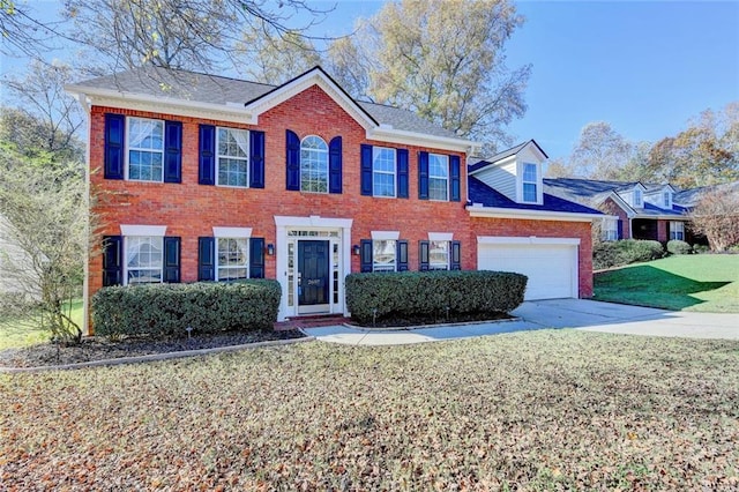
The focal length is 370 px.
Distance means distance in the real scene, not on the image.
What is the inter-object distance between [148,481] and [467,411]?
10.8 ft

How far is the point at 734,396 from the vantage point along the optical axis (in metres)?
4.92

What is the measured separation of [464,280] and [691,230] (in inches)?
1061

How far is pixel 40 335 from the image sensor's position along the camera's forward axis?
802cm

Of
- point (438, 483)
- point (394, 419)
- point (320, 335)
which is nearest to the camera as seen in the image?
point (438, 483)

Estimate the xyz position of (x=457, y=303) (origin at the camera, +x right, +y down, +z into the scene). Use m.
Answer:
(2.55, 1.65, 10.78)

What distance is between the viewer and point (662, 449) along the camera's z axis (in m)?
3.64

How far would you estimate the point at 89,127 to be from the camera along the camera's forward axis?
8938 mm

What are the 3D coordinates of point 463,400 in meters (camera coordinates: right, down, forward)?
(1.21, 1.98, 4.80)

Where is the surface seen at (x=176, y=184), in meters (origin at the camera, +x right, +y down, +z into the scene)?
(-4.97, -1.59, 9.60)

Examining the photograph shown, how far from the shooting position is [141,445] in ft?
12.3

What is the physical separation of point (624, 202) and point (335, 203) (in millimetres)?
24396

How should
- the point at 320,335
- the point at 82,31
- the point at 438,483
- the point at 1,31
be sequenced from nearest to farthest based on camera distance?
the point at 438,483
the point at 1,31
the point at 82,31
the point at 320,335

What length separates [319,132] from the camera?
11164 millimetres

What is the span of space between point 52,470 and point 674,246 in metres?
32.3

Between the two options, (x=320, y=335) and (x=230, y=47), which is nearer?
(x=230, y=47)

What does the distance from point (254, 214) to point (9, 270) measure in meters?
5.05

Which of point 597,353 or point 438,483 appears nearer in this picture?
point 438,483

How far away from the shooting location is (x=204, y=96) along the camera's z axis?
1047 cm

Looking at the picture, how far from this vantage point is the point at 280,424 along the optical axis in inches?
165

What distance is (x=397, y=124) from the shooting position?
43.3ft

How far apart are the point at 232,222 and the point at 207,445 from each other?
7.14 metres

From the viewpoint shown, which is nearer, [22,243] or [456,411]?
[456,411]
